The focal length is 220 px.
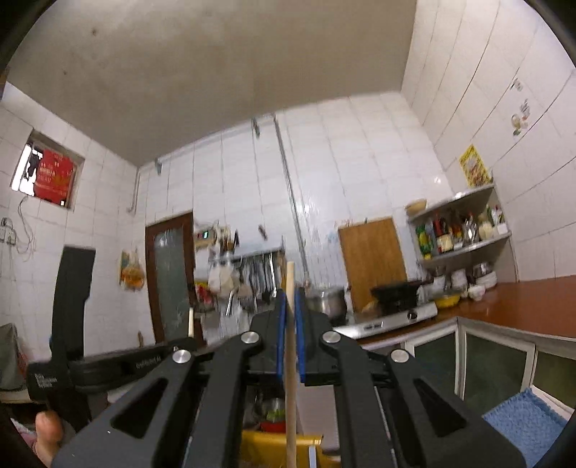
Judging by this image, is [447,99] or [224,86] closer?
[447,99]

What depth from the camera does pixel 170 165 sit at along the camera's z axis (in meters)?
2.06

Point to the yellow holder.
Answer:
(265, 445)

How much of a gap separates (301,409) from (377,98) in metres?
2.58

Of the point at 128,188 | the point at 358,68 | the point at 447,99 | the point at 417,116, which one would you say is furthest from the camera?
the point at 128,188

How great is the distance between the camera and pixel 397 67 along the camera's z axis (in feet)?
4.64

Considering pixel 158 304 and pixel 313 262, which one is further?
pixel 158 304

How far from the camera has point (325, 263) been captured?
1.54 meters

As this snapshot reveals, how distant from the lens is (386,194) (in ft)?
5.12

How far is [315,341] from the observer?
0.264ft

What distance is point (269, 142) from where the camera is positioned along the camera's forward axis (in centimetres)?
184.7

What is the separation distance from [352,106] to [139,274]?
8.658 ft

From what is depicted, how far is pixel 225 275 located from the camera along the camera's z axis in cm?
151.4

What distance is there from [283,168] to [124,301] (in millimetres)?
1999

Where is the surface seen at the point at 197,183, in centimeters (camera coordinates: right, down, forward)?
(-85.0, -49.9, 192.1)

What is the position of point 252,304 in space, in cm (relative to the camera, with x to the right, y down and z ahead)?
(-24.9, 47.9, 150.2)

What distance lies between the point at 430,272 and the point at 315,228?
89.6cm

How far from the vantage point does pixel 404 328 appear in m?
0.92
